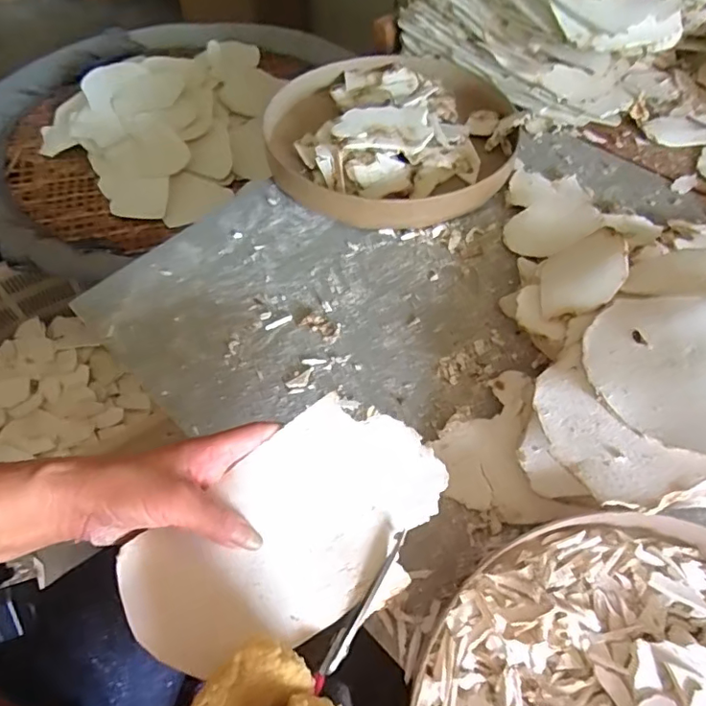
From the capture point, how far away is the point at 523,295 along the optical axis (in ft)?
1.616

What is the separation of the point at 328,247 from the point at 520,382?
245 mm

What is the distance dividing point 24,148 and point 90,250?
37.3 centimetres

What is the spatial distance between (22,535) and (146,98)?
0.998m

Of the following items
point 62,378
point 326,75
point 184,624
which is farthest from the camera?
point 62,378

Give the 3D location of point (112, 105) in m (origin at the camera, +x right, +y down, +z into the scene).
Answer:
(-0.482, -0.496, 1.082)

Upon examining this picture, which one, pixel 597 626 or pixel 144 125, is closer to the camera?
pixel 597 626

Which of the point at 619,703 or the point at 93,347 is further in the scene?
the point at 93,347

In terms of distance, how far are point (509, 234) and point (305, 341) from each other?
25.1cm

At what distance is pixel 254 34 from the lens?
1.368 m

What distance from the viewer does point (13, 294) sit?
1.007 m

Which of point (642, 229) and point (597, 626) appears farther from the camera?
point (642, 229)

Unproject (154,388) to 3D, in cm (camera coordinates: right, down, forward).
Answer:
(-18.1, 3.3, 49.2)

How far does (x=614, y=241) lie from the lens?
48.3cm

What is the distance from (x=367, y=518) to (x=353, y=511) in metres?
0.010

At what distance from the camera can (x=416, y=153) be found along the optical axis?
0.604 m

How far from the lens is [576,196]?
59.9 cm

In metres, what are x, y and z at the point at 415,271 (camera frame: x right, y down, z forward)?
(0.065, -0.084, 0.556)

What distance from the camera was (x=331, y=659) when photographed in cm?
30.6

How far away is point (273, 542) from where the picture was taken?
0.339 m

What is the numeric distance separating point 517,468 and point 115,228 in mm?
866

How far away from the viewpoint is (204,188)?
1.021 meters

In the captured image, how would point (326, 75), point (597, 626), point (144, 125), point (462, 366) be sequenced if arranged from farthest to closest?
point (144, 125) > point (326, 75) > point (462, 366) > point (597, 626)
